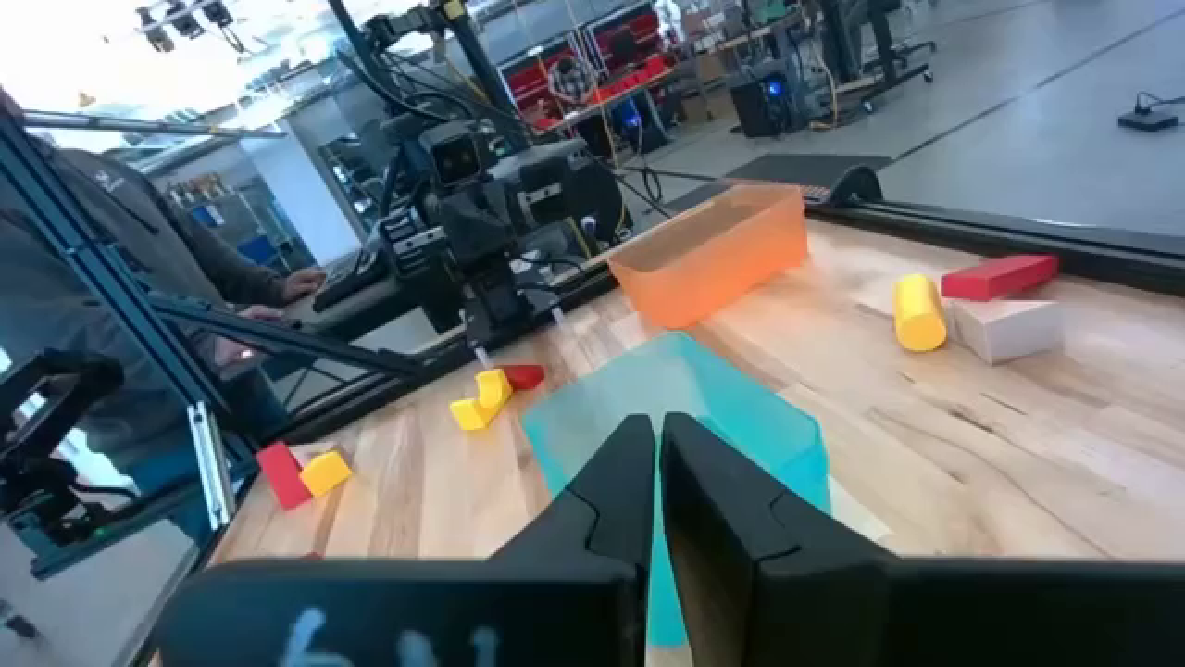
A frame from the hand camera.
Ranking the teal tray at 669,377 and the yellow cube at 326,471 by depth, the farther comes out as the yellow cube.
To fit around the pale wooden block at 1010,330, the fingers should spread 36 millimetres.
